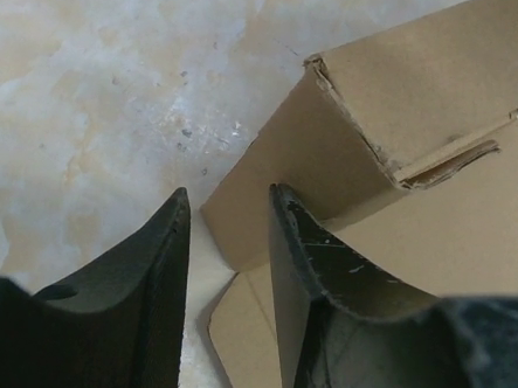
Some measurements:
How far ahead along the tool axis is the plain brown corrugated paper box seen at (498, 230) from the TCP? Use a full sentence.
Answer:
The approach depth from the fingertips to the plain brown corrugated paper box seen at (498, 230) is about 5.0 cm.
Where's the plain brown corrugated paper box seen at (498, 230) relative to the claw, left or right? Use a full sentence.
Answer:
With the gripper as reference, the plain brown corrugated paper box seen at (498, 230) sits to the right.
